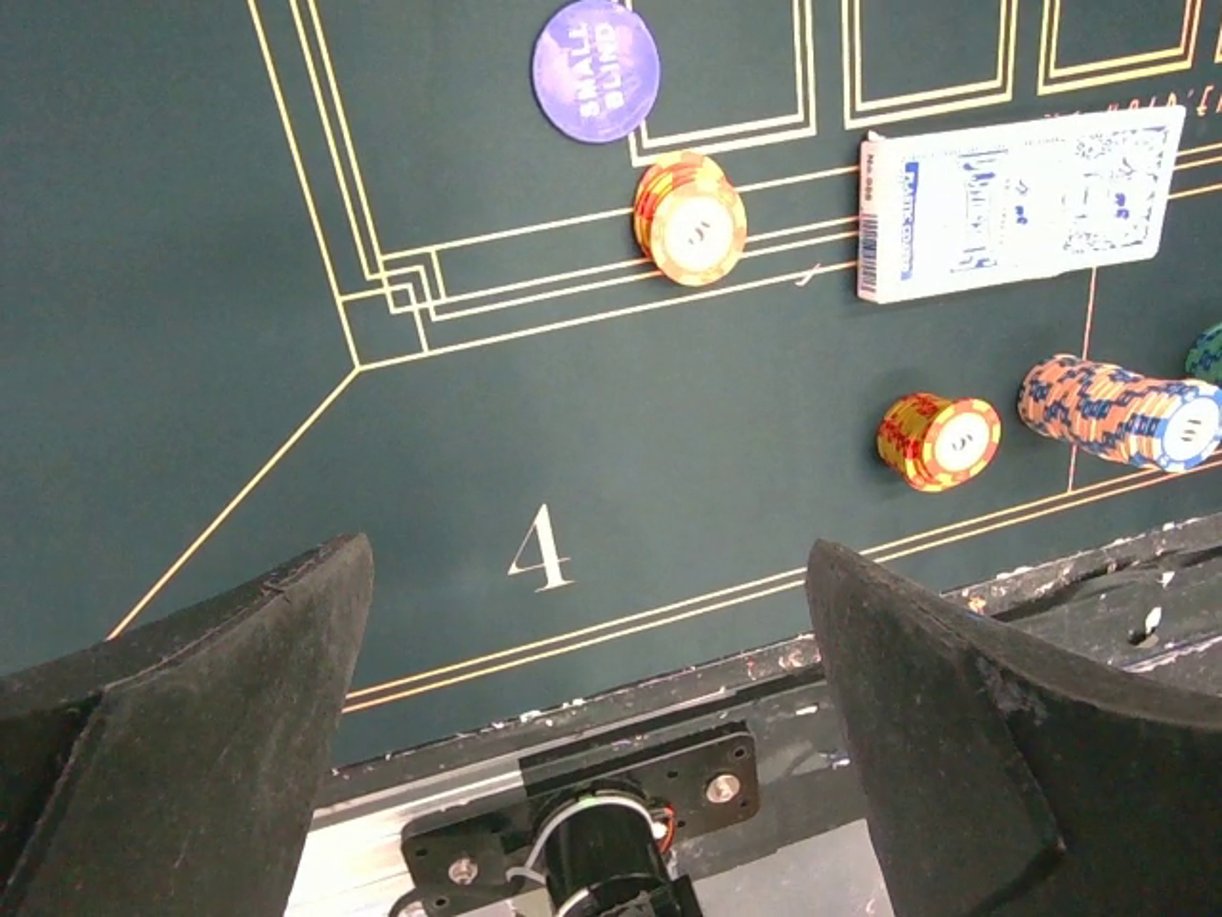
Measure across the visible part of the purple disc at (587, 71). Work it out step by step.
Physical span ≈ 4.7 cm
Endpoints: (533, 71), (659, 71)
Span in the image = 659 − 533 = 126 px
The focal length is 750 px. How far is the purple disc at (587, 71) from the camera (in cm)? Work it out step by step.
Distance from the camera = focal length × physical span ÷ span in the image = 750 × 4.7 ÷ 126 = 28.0 cm
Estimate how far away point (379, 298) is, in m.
0.29
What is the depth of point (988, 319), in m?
0.36
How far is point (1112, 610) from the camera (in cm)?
46.4
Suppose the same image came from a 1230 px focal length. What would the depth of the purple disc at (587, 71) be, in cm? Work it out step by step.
Distance from the camera = focal length × physical span ÷ span in the image = 1230 × 4.7 ÷ 126 = 45.9 cm
